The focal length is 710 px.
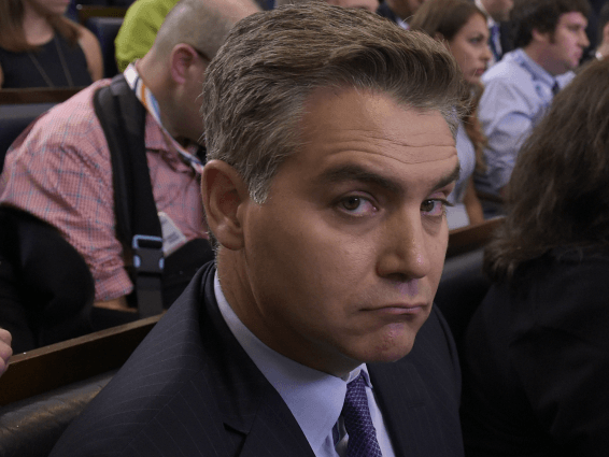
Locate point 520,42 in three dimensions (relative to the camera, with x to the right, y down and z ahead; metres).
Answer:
(1.16, -1.00, 3.84)

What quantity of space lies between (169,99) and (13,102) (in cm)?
56

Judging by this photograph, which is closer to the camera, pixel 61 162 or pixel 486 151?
pixel 61 162

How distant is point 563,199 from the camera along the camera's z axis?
1.32 metres

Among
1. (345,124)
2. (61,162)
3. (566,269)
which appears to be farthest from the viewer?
(61,162)

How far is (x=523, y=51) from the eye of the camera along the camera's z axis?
377 centimetres

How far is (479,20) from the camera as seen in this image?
328 centimetres

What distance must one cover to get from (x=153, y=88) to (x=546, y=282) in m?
1.17

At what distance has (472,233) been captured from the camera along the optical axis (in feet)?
5.39

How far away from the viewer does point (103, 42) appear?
11.3 ft

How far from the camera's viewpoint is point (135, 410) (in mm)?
694

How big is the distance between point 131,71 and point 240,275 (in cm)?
130

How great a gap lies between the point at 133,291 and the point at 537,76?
2.65 meters

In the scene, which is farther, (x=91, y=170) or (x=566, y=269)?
(x=91, y=170)

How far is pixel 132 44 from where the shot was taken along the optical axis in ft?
9.48

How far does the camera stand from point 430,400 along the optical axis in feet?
3.31

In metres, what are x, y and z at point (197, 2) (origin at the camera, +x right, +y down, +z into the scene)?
(-0.29, -0.61, 1.91)

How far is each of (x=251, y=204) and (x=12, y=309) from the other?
3.68 feet

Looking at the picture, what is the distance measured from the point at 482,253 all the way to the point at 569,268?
0.37m

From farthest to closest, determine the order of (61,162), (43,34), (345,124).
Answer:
(43,34) > (61,162) > (345,124)

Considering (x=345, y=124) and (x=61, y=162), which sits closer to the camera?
(x=345, y=124)

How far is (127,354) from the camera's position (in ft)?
3.40

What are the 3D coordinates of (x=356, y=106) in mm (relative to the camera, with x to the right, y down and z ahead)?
(54, -125, 734)
